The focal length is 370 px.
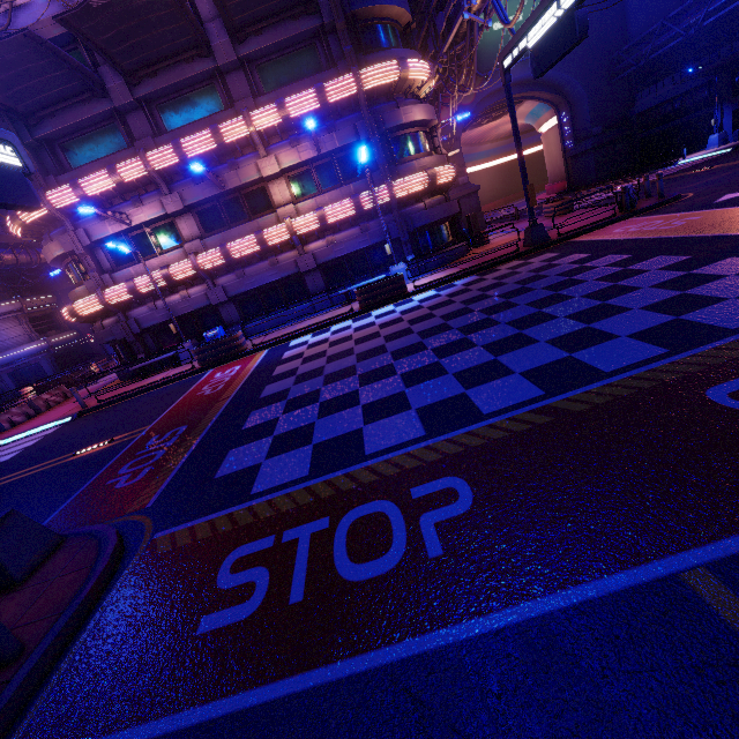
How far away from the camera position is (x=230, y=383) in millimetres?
12500

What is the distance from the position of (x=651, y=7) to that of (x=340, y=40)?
36553mm

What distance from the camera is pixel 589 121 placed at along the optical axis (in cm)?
3759

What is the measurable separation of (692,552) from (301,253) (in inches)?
734

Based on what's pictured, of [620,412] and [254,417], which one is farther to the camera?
[254,417]

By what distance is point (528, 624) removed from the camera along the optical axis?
2.62 m

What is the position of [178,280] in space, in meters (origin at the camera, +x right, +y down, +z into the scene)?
(-9.65, -4.52, 18.66)

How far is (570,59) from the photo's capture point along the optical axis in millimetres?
35750

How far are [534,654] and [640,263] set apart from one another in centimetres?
1007

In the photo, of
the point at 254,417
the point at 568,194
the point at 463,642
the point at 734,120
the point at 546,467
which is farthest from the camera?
the point at 568,194

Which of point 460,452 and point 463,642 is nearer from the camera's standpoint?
point 463,642

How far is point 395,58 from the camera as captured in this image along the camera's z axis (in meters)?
16.5

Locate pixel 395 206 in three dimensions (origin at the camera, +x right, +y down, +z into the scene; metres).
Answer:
(1.29, -8.13, 18.39)

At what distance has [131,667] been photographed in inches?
134

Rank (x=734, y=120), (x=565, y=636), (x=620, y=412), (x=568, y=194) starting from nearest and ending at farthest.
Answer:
1. (x=565, y=636)
2. (x=620, y=412)
3. (x=734, y=120)
4. (x=568, y=194)

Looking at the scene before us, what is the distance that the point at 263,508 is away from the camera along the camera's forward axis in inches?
199

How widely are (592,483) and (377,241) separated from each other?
17.5 meters

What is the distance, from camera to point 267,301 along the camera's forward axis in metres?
20.4

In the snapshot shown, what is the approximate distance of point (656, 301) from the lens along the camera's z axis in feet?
22.6

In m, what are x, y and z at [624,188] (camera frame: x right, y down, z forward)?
(10.71, -7.60, 15.55)

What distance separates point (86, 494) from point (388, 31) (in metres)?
22.3

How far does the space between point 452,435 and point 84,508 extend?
280 inches
